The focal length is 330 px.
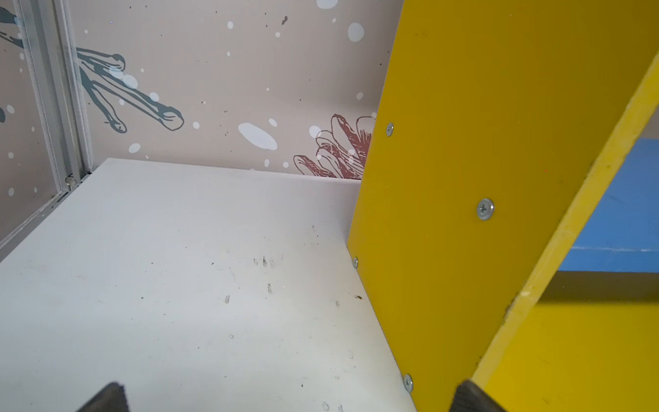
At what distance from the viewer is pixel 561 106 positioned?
0.471 ft

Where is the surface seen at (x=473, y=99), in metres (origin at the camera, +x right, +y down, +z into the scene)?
(0.077, -0.054, 0.192)

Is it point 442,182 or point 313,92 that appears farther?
point 313,92

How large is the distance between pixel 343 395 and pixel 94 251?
257mm

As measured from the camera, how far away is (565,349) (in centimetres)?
29.5

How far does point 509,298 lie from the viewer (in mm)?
163

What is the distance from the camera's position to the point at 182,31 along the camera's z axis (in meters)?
0.42

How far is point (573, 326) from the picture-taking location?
32.3 centimetres

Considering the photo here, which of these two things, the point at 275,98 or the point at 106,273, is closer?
the point at 106,273

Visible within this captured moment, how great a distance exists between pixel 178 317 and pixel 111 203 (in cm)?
19.8

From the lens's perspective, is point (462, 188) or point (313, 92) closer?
point (462, 188)

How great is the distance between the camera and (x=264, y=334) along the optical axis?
254 millimetres

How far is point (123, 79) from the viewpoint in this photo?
16.93 inches

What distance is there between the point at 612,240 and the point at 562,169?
2.00 inches

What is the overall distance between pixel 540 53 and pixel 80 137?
0.54 m

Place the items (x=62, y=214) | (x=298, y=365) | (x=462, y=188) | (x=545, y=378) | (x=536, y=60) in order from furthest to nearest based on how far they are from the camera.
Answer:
(x=62, y=214) → (x=545, y=378) → (x=298, y=365) → (x=462, y=188) → (x=536, y=60)

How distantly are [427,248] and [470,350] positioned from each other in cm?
6.4

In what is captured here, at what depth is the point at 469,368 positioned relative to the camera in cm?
18.6

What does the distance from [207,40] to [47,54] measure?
7.94 inches

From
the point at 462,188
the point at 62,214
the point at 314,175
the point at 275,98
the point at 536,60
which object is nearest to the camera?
the point at 536,60

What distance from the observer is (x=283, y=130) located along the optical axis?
20.12 inches

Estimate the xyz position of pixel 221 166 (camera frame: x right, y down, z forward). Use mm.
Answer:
(-177, -60, 513)

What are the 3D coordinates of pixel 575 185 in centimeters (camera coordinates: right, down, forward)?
(9.1, -0.7, 13.8)
